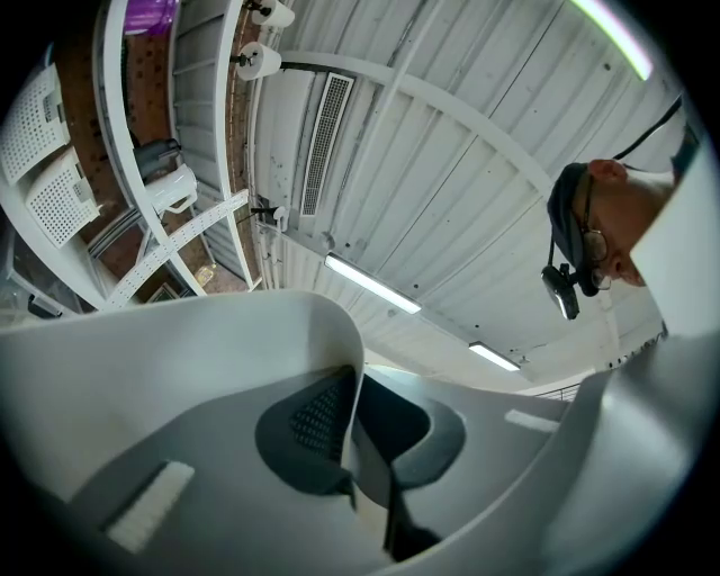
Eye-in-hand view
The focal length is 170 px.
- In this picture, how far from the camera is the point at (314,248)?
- about 83.4 inches
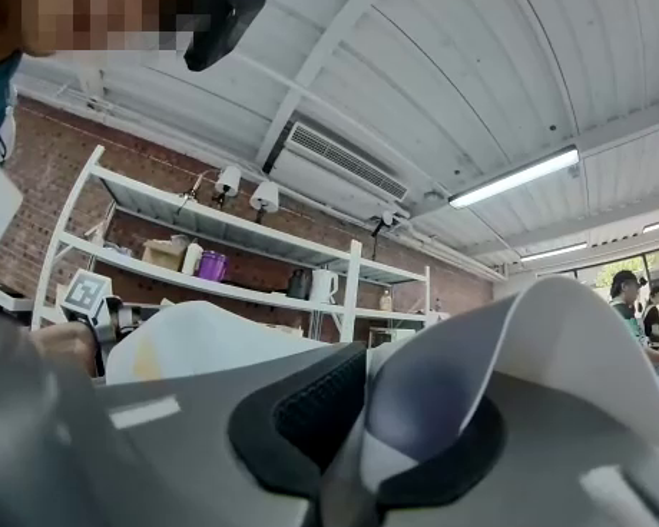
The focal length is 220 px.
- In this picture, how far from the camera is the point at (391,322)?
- about 97.7 inches
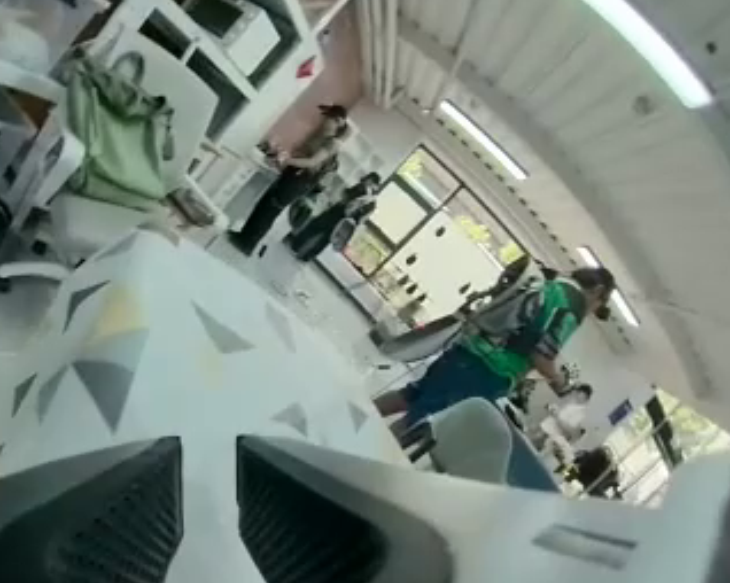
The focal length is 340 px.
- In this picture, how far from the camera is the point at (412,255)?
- about 219.9 inches
